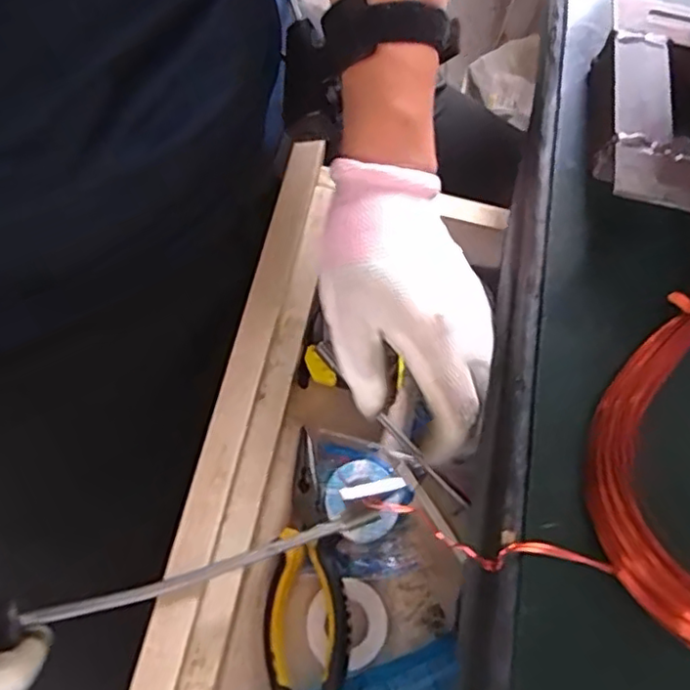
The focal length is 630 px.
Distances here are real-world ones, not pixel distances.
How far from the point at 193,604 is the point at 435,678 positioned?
152mm

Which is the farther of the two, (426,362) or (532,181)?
(532,181)

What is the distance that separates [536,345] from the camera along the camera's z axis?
0.976 ft

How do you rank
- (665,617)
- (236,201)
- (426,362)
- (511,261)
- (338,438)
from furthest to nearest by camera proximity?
(338,438)
(236,201)
(511,261)
(426,362)
(665,617)

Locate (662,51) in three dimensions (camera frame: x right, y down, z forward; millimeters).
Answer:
(169, -157, 322)

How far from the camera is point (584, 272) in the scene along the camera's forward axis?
0.313 meters

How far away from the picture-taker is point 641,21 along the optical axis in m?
0.328

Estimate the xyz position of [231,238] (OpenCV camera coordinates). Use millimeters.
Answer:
(-76, -71, 412)

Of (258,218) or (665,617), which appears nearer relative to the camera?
(665,617)

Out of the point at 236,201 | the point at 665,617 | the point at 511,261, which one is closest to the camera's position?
the point at 665,617

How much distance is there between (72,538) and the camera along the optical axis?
42.0 cm

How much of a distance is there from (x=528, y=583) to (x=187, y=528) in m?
0.167

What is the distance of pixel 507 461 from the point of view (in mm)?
287

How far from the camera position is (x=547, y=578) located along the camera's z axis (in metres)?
0.264

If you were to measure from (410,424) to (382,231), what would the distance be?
0.619 feet

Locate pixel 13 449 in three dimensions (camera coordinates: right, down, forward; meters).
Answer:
(-0.209, 0.065, 0.402)

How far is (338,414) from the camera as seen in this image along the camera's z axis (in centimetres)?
45.1

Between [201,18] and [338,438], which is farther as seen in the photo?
[338,438]

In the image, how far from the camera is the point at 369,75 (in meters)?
0.318

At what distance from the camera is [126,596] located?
1.011 ft

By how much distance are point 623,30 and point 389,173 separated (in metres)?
0.149

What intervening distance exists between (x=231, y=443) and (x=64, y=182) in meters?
0.156

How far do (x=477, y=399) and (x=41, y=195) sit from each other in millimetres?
223
